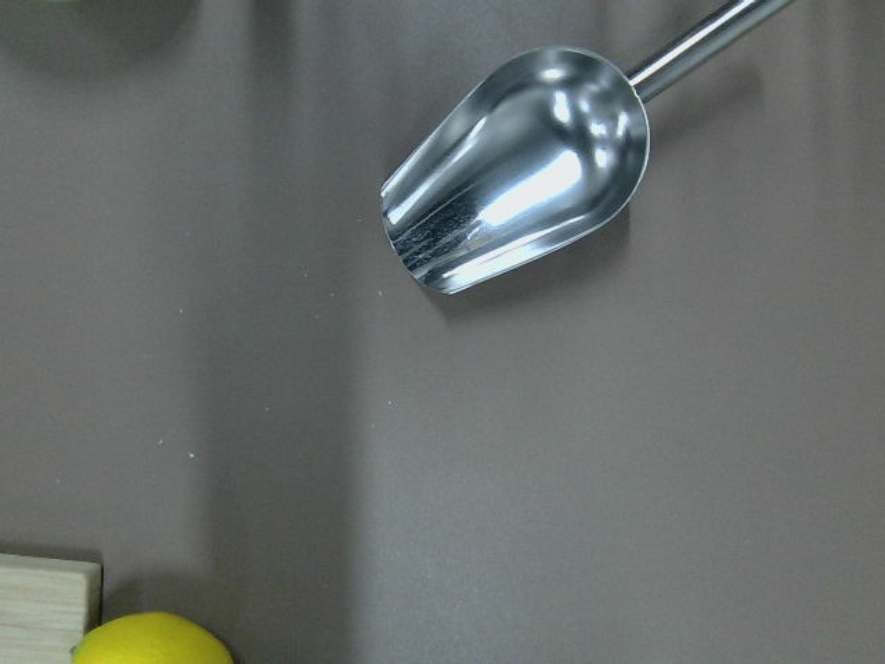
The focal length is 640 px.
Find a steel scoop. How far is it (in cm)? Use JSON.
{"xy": [517, 168], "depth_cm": 34.0}
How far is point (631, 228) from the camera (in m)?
0.36
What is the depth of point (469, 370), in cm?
36.7
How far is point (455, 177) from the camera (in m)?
0.34
